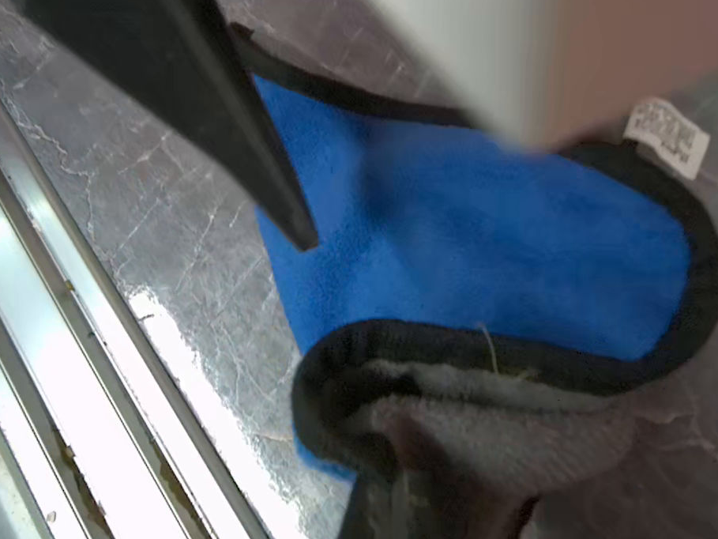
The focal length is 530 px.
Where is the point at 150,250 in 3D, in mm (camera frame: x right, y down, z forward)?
(-89, -9, 234)

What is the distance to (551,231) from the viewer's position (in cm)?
19.8

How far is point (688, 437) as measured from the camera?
19.6cm

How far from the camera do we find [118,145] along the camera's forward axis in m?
0.25

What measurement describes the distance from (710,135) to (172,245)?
0.23m

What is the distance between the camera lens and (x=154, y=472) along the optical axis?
0.22 meters

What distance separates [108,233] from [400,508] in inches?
7.69

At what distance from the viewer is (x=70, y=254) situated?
0.24 m

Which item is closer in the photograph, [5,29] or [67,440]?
[67,440]

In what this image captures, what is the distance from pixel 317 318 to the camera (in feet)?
0.66

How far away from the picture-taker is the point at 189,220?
23.5 centimetres

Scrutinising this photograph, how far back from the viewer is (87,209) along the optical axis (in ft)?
0.79

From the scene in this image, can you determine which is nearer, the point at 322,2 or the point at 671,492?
the point at 671,492

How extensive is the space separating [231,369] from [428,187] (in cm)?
10.3

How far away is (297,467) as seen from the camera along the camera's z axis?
21.0 centimetres

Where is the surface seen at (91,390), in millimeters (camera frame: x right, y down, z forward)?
(-106, 43, 225)

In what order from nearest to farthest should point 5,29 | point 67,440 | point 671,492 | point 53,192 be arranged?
point 671,492 < point 67,440 < point 53,192 < point 5,29

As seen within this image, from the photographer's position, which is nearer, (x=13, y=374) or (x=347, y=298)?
(x=347, y=298)

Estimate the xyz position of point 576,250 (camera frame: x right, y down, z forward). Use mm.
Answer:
(81, -8, 195)

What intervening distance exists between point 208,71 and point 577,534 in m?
0.19

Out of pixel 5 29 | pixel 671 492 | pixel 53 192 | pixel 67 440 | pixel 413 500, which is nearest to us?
pixel 413 500

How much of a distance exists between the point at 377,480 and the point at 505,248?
11.8 cm

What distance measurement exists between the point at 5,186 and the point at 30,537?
0.452 ft
